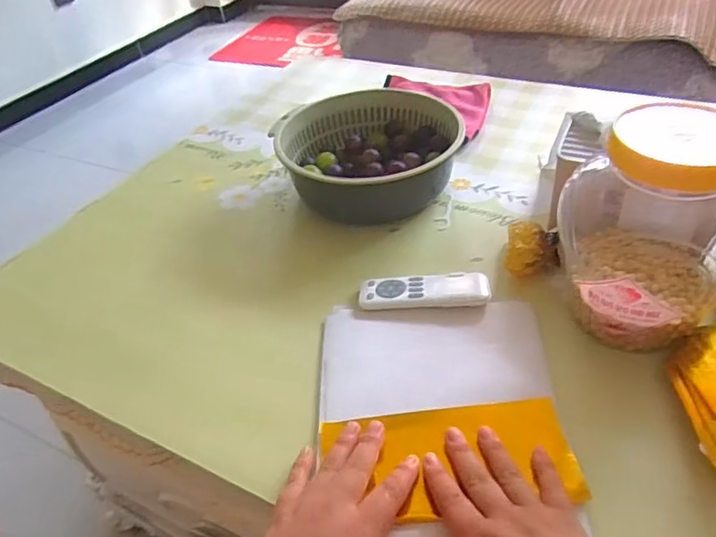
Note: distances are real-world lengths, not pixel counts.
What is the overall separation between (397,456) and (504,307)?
18.3 centimetres

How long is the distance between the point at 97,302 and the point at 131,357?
0.073m

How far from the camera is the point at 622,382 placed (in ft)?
1.548

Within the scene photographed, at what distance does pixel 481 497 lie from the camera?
15.10 inches

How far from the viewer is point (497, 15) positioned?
4.300ft

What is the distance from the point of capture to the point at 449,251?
0.620m

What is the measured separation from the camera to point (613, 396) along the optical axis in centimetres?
46.4

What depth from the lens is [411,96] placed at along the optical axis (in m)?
0.761

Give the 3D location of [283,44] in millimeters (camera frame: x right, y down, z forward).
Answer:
(-362, -1091, 2739)

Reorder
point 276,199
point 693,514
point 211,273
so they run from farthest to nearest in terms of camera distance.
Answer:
point 276,199
point 211,273
point 693,514

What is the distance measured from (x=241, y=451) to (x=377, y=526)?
0.143 metres

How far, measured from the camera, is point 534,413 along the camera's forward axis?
0.450 metres

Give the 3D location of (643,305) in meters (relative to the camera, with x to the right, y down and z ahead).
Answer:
(0.218, 0.028, 0.427)

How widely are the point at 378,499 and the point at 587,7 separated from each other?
1267mm

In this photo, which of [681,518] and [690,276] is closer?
[681,518]

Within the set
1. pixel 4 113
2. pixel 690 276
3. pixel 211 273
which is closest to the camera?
pixel 690 276

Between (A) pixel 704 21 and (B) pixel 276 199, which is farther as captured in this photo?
(A) pixel 704 21

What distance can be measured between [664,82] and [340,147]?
80.2 cm

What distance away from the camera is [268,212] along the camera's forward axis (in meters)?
0.710

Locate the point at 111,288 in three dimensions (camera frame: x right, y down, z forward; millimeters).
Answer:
(-251, 21, 574)

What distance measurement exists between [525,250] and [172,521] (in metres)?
0.536

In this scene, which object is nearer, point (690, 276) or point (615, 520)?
point (615, 520)

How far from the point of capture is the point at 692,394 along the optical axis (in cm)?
43.7
